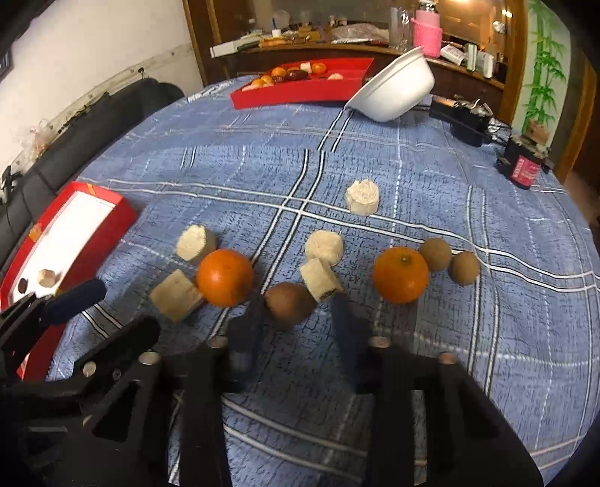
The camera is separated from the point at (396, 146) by 23 cm.
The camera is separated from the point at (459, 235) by 15 cm.
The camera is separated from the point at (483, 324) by 10 cm.
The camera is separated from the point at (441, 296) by 12 cm.
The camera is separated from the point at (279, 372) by 11 cm.
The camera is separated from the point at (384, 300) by 13 cm.
